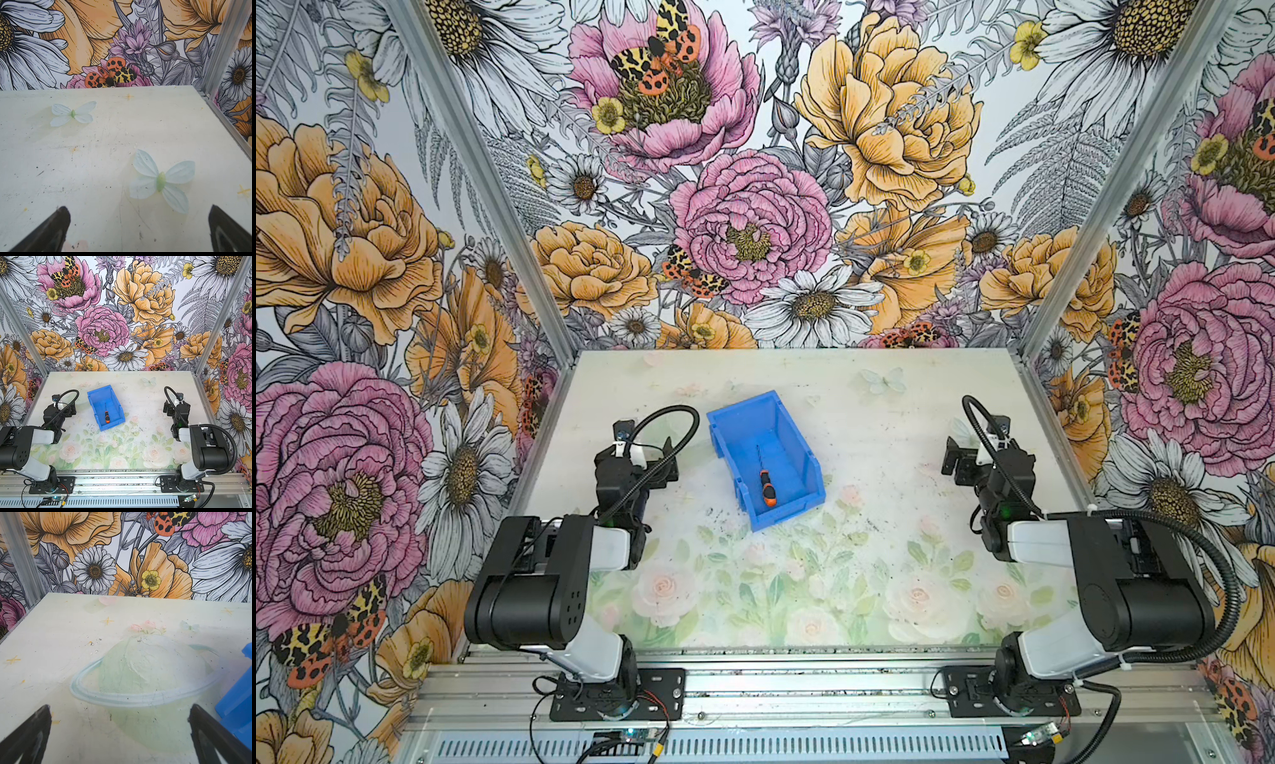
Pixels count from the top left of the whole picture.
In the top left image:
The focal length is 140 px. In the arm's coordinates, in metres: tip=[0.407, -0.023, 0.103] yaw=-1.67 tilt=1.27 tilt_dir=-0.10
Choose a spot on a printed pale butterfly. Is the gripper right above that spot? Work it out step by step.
Printed pale butterfly: pixel (160, 183)
Where the gripper would land: (136, 244)
Gap right in the picture ≈ 0.036 m
Gap up in the picture ≈ 0.070 m
Picture right, in the arm's axes = (cos(yaw), sin(yaw)) = (cos(-1.67), sin(-1.67)) = (-0.099, -0.995)
Picture up, in the arm's axes = (-sin(yaw), cos(yaw)) = (0.995, -0.099)
Move = gap right · picture right + gap up · picture up = 0.036 · (-0.099, -0.995) + 0.070 · (0.995, -0.099) = (0.066, -0.043) m
Goal = tip + move = (0.407, -0.023) + (0.066, -0.043) = (0.473, -0.066) m
Length of the move = √(0.066² + (-0.043)²) = 0.079 m
Lined up (within 0.02 m)? 0.079 ≥ 0.02, so no
